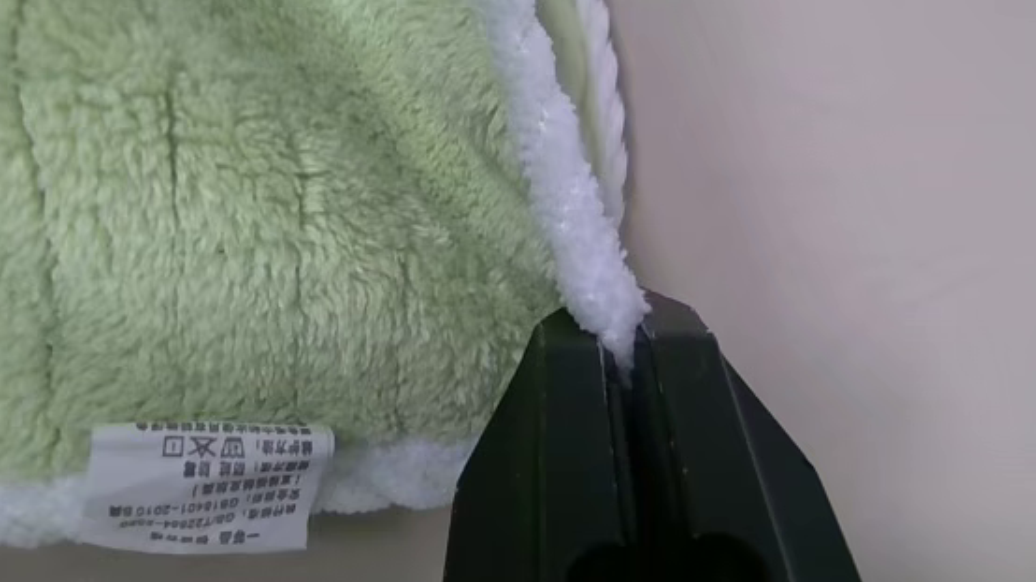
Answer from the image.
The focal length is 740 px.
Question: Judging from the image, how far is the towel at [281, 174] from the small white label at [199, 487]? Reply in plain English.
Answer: 1.4 inches or so.

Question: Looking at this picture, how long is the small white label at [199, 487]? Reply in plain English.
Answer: About 0.9 inches.

